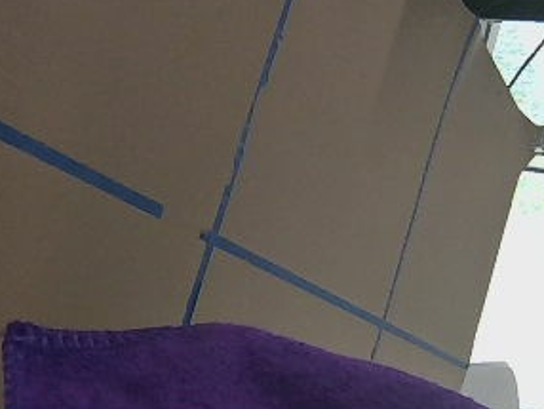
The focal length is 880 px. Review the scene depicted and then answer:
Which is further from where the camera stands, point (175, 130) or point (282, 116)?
point (282, 116)

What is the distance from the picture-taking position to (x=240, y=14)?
0.680 meters

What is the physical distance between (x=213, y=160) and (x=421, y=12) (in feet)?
1.309

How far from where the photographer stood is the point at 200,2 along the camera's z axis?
0.636 m

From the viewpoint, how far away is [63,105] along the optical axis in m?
0.538

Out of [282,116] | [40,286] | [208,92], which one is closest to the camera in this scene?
[40,286]

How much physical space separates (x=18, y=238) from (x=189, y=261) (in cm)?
17.8

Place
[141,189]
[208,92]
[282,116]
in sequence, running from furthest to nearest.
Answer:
[282,116], [208,92], [141,189]

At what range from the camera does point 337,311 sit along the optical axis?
926 mm

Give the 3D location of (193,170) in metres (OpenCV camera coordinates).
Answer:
(-0.059, -0.025, 0.662)

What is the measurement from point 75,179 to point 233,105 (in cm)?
17.5

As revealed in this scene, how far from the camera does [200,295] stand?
0.702 m

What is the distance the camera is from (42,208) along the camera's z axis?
0.537 metres

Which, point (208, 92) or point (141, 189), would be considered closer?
point (141, 189)

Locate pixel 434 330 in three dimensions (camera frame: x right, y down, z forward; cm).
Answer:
(22.5, 17.4, 121.3)

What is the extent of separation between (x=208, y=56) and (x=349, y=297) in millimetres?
384

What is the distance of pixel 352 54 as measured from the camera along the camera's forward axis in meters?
0.850

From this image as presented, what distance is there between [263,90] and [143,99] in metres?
0.150

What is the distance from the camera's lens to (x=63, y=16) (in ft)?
1.726

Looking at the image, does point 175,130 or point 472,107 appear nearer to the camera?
point 175,130

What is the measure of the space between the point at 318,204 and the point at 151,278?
0.824 ft

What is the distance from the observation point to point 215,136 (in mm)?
681

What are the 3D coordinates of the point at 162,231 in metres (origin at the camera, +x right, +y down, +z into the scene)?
(-0.079, 0.019, 0.643)
